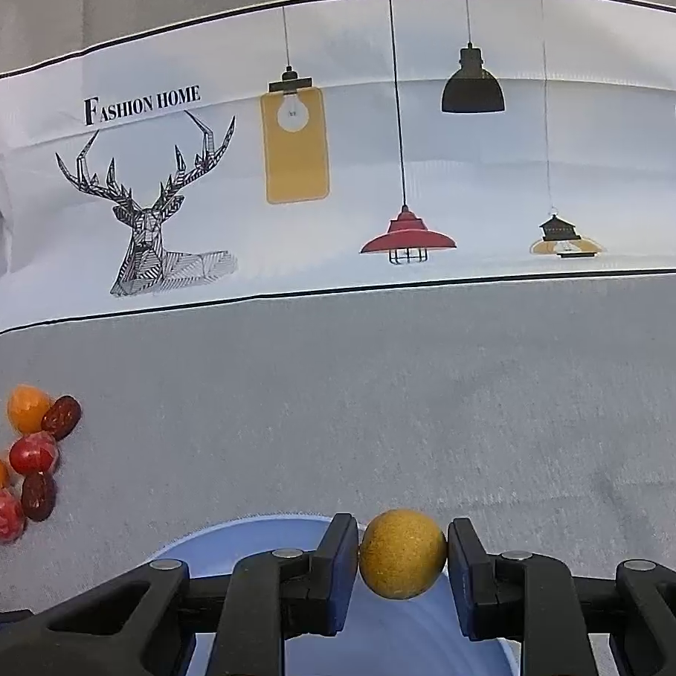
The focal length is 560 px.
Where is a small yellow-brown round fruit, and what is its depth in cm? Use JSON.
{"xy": [402, 549], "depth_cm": 13.1}
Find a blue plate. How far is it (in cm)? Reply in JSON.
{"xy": [410, 640], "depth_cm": 22.3}
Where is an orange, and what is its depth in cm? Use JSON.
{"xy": [30, 401], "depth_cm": 31.9}
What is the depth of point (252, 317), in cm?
40.9
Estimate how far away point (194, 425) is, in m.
0.332
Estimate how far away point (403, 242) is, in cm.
47.0
